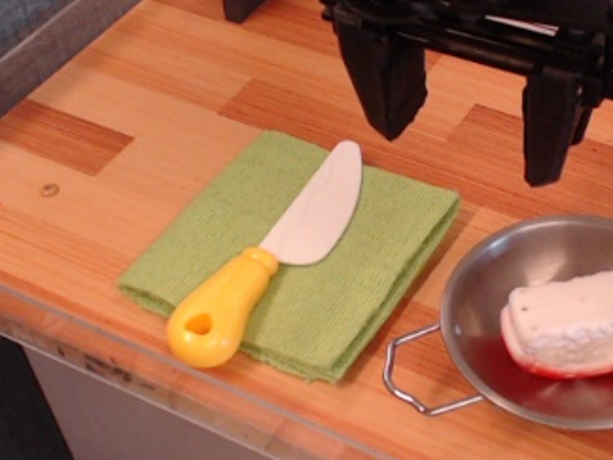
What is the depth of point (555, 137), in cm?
34.3
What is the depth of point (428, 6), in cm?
35.3
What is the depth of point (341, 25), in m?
0.350
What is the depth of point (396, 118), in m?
0.381
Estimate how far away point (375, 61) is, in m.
0.355
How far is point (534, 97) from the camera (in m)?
0.335
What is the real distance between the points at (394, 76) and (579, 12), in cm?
7.5
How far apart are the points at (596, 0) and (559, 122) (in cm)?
3.7
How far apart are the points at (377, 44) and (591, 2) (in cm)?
6.9
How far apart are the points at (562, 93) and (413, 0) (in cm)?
6.0
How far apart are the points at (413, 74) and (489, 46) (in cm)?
4.8
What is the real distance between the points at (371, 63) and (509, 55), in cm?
4.5
